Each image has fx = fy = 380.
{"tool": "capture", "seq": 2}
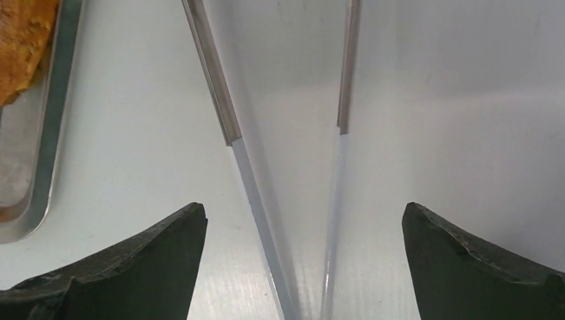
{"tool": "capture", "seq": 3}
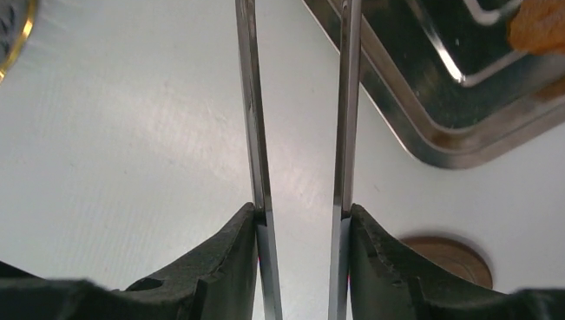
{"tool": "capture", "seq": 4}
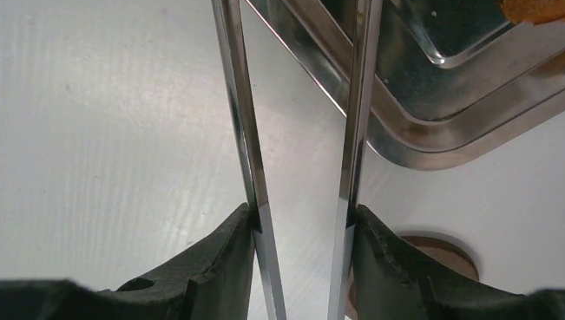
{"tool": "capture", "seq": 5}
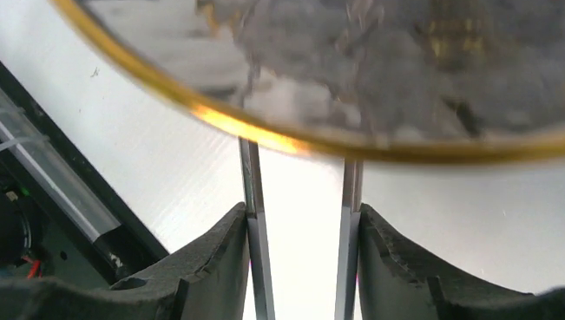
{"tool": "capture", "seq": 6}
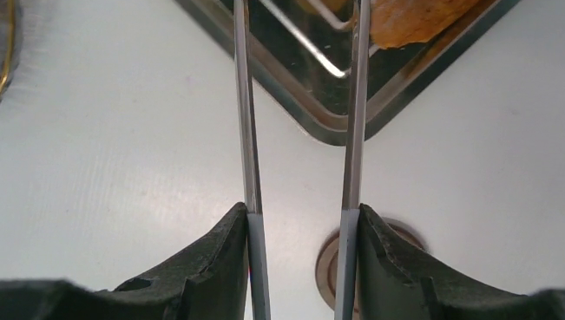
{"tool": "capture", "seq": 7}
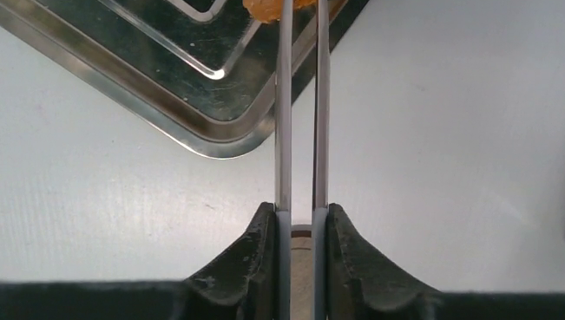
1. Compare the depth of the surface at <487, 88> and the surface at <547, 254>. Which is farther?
The surface at <547, 254>
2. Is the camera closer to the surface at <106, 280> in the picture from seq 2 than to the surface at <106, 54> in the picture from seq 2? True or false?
True
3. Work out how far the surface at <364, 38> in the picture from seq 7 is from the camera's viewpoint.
~211 millimetres
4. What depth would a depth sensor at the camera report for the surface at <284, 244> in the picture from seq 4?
~223 millimetres
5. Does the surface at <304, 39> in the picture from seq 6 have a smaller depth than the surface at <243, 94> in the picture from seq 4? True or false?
False
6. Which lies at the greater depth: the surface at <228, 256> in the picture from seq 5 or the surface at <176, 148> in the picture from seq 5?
The surface at <176, 148> in the picture from seq 5
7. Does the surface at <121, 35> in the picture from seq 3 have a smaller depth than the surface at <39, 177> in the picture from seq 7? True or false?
True
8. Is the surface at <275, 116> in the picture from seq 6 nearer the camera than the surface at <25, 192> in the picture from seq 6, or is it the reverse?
The surface at <275, 116> in the picture from seq 6
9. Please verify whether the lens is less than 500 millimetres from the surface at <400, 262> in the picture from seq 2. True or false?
True
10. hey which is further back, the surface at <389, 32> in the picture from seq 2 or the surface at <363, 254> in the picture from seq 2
The surface at <363, 254> in the picture from seq 2
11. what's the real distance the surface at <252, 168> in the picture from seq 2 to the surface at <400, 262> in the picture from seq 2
~100 millimetres
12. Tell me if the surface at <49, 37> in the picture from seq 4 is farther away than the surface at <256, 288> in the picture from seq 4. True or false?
False
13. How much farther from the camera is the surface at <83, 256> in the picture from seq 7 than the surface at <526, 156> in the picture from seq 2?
82 millimetres
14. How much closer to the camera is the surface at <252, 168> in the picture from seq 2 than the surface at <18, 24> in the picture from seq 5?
39 millimetres
